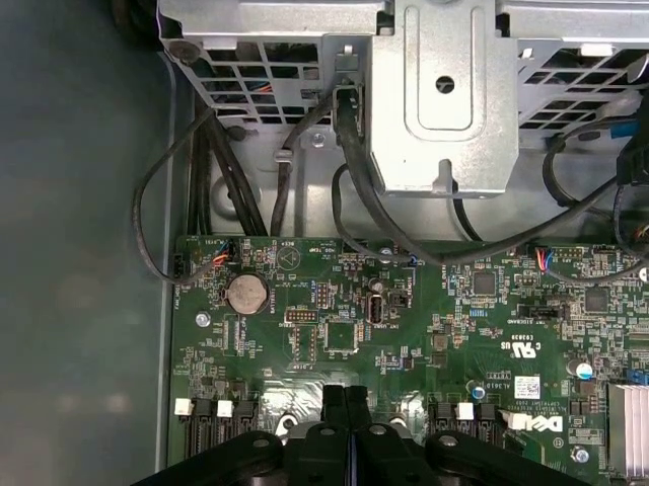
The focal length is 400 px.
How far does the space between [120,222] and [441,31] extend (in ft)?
0.459

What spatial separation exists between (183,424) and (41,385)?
0.327ft

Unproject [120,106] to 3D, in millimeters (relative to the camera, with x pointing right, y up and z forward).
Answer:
(-81, 57, 160)

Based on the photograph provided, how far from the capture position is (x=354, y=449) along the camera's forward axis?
0.111 metres

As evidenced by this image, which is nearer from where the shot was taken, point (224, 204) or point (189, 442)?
point (189, 442)

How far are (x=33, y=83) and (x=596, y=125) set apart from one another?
0.233m

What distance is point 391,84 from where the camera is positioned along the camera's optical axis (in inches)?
5.19

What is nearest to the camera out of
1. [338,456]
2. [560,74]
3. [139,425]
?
[338,456]

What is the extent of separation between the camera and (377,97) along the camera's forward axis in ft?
0.432

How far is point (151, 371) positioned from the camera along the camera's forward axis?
0.194 meters

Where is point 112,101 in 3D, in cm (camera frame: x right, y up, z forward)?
(-8.1, 5.6, 15.4)

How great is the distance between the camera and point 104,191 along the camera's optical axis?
15.2cm

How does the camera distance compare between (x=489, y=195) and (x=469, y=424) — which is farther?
(x=469, y=424)

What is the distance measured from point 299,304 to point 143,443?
0.098 m

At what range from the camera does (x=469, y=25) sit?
0.434 ft

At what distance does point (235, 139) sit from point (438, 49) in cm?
13.3

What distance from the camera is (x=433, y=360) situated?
20.6cm

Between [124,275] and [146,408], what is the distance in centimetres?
6.8

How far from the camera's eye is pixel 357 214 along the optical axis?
0.224 metres

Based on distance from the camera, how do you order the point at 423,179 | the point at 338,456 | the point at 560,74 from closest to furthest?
the point at 338,456 < the point at 423,179 < the point at 560,74

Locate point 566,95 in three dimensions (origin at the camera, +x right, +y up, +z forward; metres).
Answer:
(0.108, 0.067, 0.176)

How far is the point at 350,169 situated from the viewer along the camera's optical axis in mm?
145

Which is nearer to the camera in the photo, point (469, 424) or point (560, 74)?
point (560, 74)
